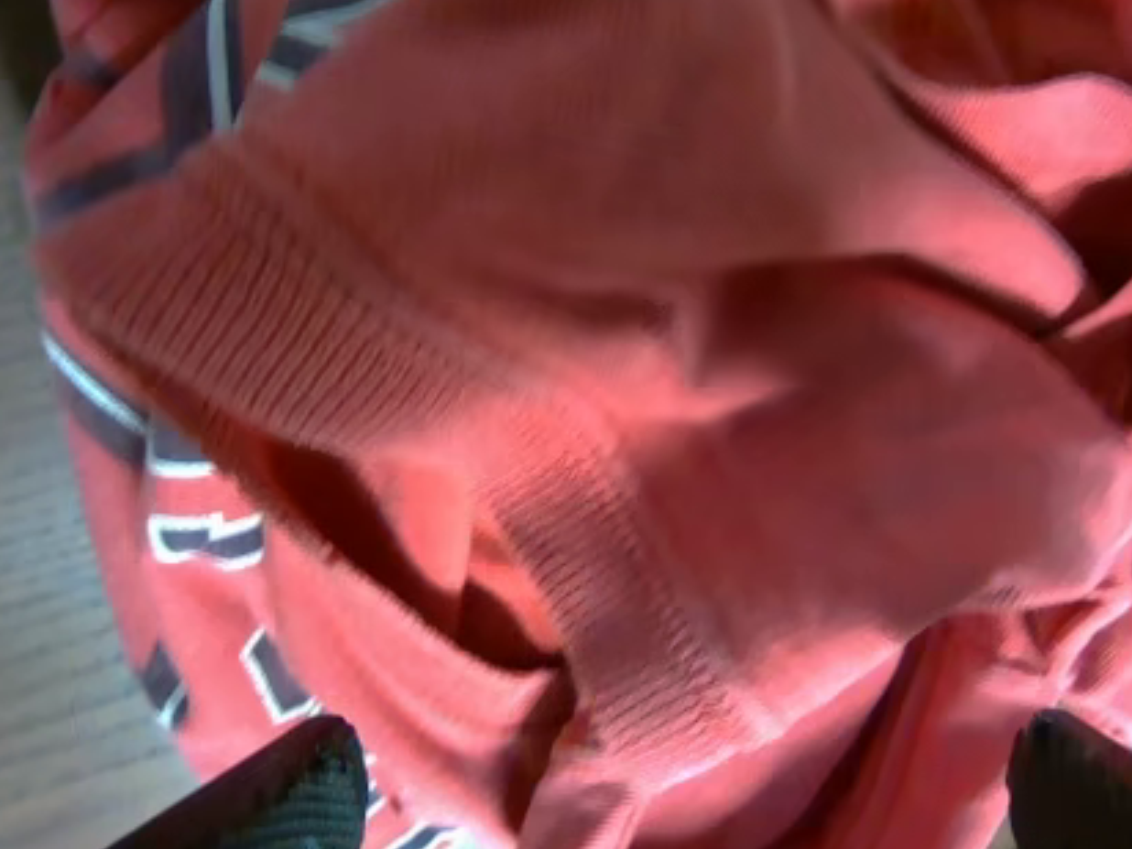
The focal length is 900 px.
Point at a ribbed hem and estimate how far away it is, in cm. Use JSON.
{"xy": [210, 278], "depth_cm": 7.7}
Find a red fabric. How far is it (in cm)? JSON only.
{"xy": [778, 317], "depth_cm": 10.5}
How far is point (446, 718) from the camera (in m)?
0.144
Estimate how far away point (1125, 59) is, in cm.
13.4
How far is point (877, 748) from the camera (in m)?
0.172
